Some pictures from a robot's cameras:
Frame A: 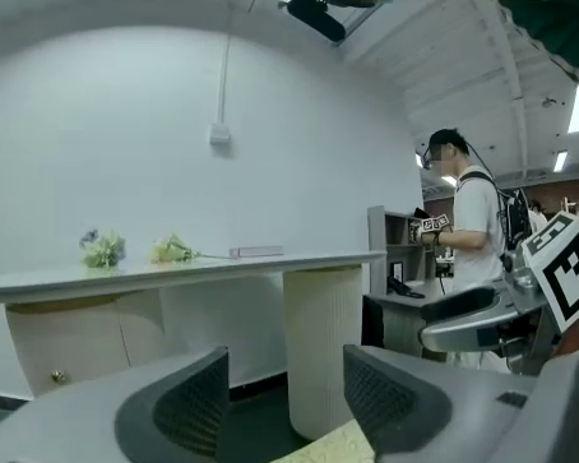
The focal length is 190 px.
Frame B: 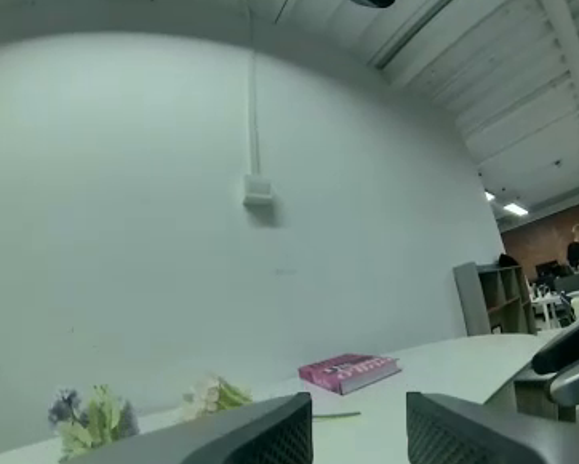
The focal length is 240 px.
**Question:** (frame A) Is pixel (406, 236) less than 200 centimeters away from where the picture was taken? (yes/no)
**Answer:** Yes.

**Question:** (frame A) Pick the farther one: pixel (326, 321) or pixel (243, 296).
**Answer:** pixel (243, 296)

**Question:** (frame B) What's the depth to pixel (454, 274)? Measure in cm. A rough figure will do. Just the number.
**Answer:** 108

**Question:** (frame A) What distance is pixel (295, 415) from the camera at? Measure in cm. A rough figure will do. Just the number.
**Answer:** 56

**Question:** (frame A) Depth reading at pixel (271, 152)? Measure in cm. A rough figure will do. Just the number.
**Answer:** 100

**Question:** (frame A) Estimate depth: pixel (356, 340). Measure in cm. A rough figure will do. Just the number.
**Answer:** 53

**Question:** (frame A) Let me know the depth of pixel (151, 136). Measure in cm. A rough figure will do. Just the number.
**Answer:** 70

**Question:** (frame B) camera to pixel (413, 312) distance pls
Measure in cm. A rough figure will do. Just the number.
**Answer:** 90

